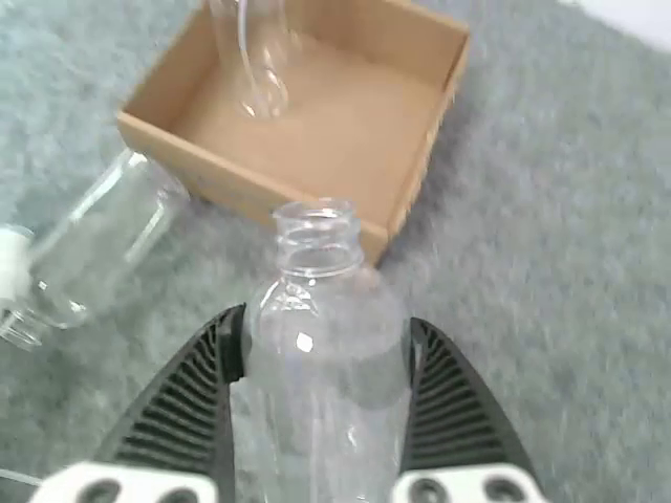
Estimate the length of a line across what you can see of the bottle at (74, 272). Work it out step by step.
Actual size: about 13.1 cm
Edge pixels: (20, 346), (155, 164)
Size in the image = sqrt((155 - 20)^2 + (346 - 164)^2) = 227 px
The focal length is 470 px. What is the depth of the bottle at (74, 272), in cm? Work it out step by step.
Depth = focal length * actual size / size in the image = 470 * 13.1 / 227 = 27.1 cm
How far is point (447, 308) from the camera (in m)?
0.295
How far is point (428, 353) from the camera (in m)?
0.117
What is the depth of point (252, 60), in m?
0.357
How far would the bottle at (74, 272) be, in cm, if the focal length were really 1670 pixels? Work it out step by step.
Depth = focal length * actual size / size in the image = 1670 * 13.1 / 227 = 96.4 cm
